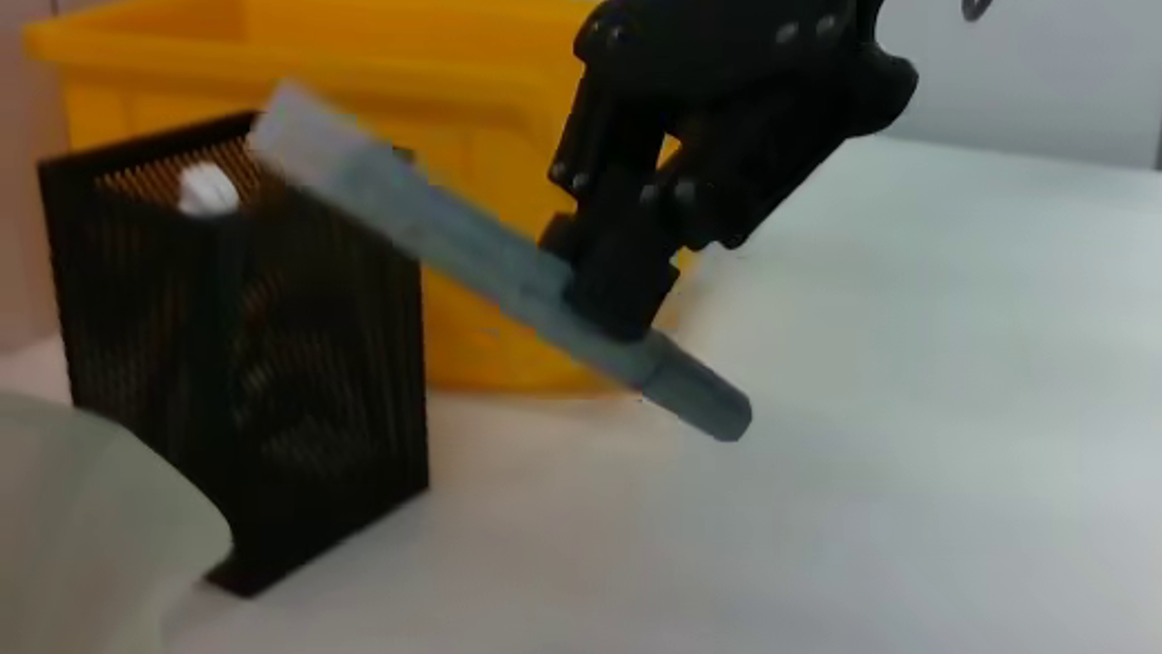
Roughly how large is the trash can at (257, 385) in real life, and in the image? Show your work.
Actual size ≈ 13.4 cm
Endpoints: (196, 125), (300, 566)
Size in pixels = √((300 − 196)² + (566 − 125)²) = 453 px
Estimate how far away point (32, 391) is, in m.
0.480
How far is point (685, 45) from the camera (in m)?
0.299
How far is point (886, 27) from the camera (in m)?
0.835
